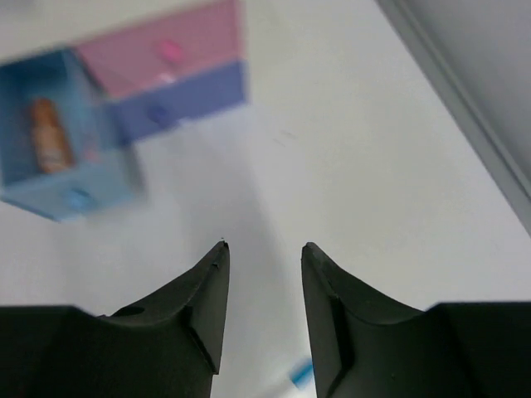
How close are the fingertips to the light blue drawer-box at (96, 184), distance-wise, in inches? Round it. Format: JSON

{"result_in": 7}

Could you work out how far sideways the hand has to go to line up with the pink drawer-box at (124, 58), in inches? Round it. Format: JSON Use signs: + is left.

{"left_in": 5}

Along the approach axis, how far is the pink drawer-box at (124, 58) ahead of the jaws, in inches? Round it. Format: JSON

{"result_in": 8}

